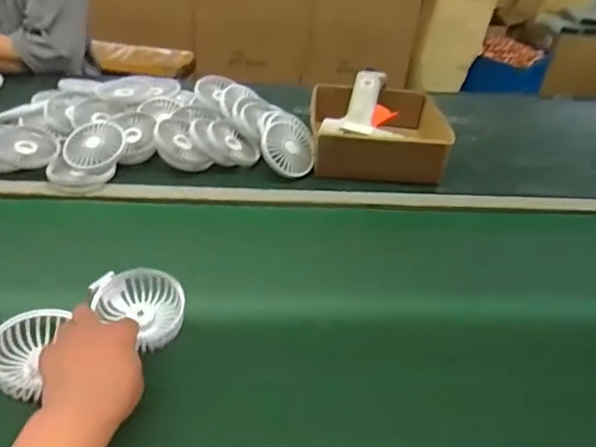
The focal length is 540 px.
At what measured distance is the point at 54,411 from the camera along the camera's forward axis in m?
0.374

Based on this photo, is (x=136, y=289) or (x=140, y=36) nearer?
(x=136, y=289)

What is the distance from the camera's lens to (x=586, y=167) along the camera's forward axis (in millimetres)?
902

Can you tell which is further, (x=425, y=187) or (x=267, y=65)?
(x=267, y=65)

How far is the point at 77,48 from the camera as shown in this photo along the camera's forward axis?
109.6 cm

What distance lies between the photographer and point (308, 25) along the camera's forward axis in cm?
279.3

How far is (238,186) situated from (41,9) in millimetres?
588

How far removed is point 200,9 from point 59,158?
2099mm

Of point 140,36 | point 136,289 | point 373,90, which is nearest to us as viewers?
point 136,289

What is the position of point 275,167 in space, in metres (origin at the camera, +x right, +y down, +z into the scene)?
(-0.033, -0.083, 0.803)

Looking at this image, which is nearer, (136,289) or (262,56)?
(136,289)

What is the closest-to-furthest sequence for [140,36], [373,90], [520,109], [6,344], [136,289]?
[6,344], [136,289], [373,90], [520,109], [140,36]

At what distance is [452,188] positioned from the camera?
81.6 centimetres

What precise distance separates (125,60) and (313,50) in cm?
137.7

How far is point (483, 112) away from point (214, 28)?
1.991m

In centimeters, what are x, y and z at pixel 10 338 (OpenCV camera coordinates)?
(-26.7, 10.7, 50.4)

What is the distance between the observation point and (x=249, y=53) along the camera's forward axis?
9.130 feet

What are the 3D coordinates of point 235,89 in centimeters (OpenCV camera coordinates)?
(-10.3, -22.1, 89.3)

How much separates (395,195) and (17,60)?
30.01 inches

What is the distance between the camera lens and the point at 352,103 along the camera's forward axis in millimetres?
905

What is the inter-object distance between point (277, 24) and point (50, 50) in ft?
6.191

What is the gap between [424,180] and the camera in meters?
0.809

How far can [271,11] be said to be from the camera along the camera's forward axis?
274.2 cm
